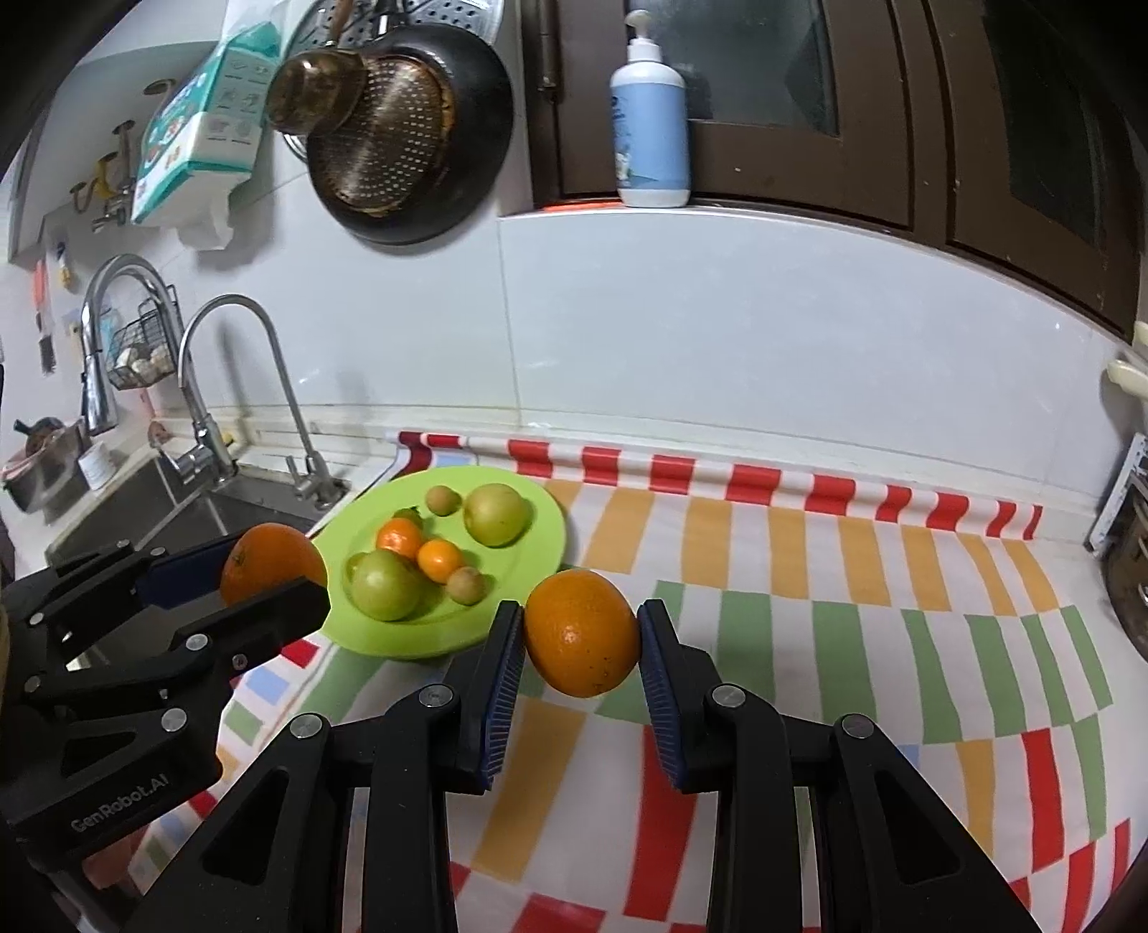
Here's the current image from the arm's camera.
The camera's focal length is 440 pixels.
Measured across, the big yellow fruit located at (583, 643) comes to 29mm.
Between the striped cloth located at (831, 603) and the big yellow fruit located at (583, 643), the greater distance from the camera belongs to the striped cloth.
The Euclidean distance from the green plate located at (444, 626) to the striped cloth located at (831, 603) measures 274mm.
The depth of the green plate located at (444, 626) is 274mm.
